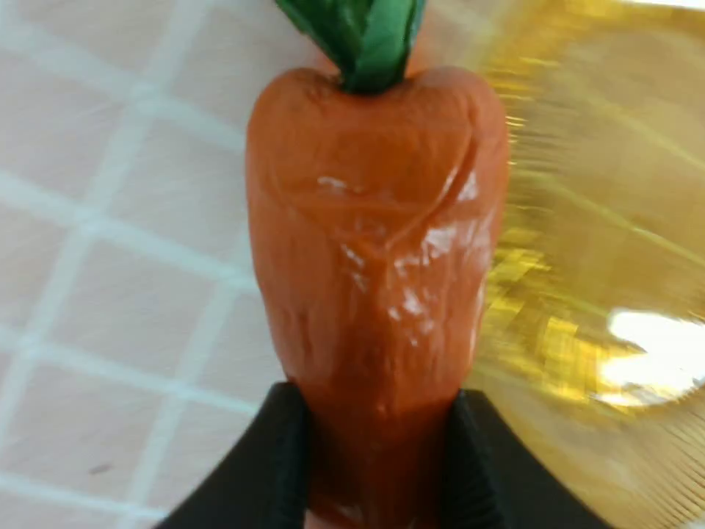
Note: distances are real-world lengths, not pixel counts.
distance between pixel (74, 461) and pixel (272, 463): 5.3 inches
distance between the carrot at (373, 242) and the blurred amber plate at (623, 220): 7.8 inches
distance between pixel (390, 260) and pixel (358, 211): 0.3 inches
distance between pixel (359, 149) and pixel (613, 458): 8.7 inches
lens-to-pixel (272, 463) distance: 3.5 inches
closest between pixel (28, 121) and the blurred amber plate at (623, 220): pixel (28, 121)
